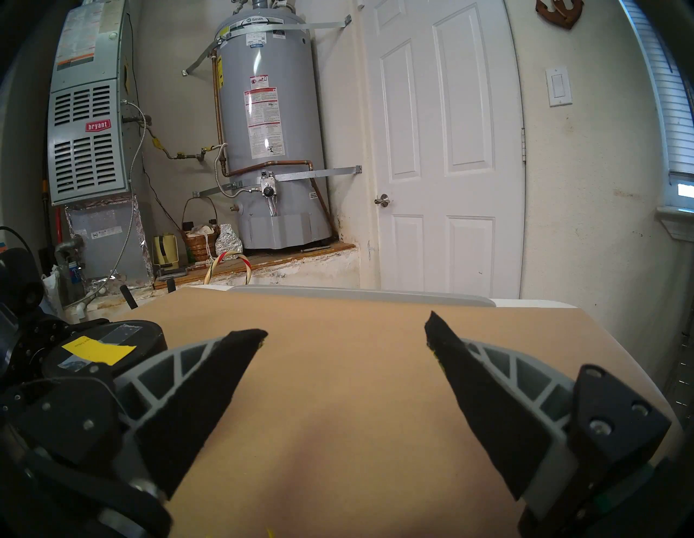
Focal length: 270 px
[INFO] point-to-point distance pixel (494, 328)–pixel (174, 366) (inches): 11
[INFO] pixel (338, 324) distance from viewpoint (inches): 12
[INFO] camera depth of pixel (322, 499) (inches): 5
[INFO] range pixel (322, 499) to pixel (265, 18) (inches): 77
[INFO] pixel (265, 18) vs pixel (494, 328) farther: pixel (265, 18)
[INFO] nearer to lens (pixel (174, 366) / pixel (390, 252)): pixel (174, 366)
[INFO] pixel (299, 251) distance from viewpoint (inches): 63
